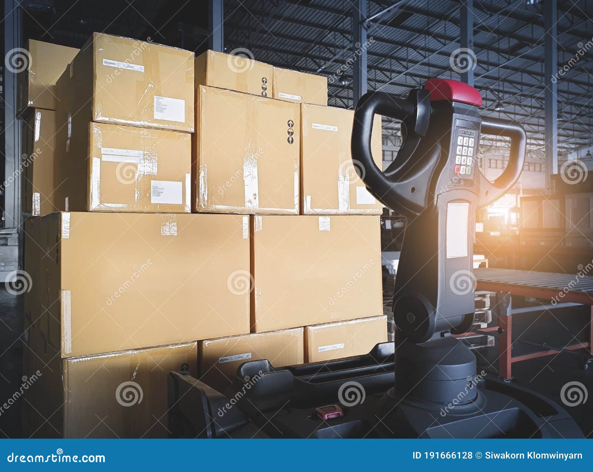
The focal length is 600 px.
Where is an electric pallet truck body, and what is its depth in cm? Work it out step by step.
Position in the image: (420, 307)
Edge pixels: (337, 437), (489, 117)
Span in pixels = √((489 - 337)² + (437 - 117)²) = 354 px
Physical span ≈ 72.7 cm
Distance = focal length × physical span / span in pixels = 600 × 72.7 / 354 = 123.2 cm
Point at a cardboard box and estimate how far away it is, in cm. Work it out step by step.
Position in the image: (141, 279)
Edge pixels: (41, 287), (248, 272)
Span in pixels = √((248 - 41)² + (287 - 272)²) = 208 px
Physical span ≈ 57.8 cm
Distance = focal length × physical span / span in pixels = 600 × 57.8 / 208 = 166.7 cm
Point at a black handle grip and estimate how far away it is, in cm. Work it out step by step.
Position in the image: (364, 128)
Edge pixels: (369, 191), (397, 96)
Span in pixels = √((397 - 369)² + (191 - 96)²) = 99 px
Physical span ≈ 19.7 cm
Distance = focal length × physical span / span in pixels = 600 × 19.7 / 99 = 119.4 cm
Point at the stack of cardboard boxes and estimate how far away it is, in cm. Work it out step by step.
Position in the image: (175, 258)
Edge pixels: (45, 436), (294, 72)
Span in pixels = √((294 - 45)² + (436 - 72)²) = 441 px
Physical span ≈ 130.6 cm
Distance = focal length × physical span / span in pixels = 600 × 130.6 / 441 = 177.7 cm
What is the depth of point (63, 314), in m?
1.569
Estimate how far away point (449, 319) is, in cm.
122.9
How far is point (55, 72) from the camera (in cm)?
214.6
